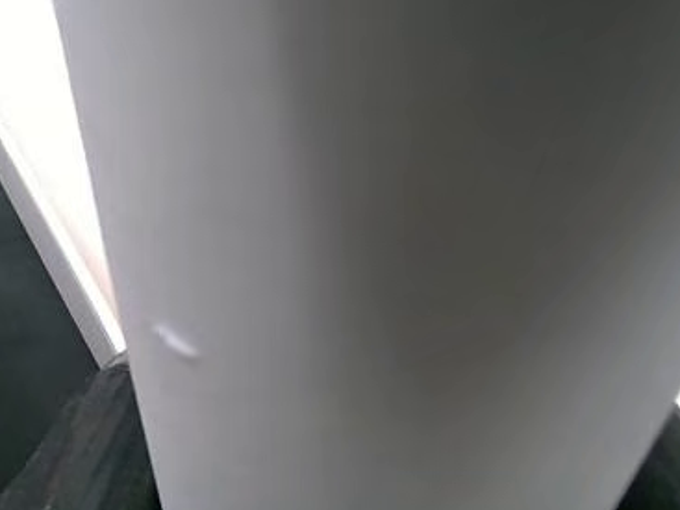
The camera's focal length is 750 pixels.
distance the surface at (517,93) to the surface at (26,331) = 218 millimeters
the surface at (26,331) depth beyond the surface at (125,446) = 165 millimeters
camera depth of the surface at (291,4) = 42 millimeters
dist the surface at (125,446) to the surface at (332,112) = 37 millimeters
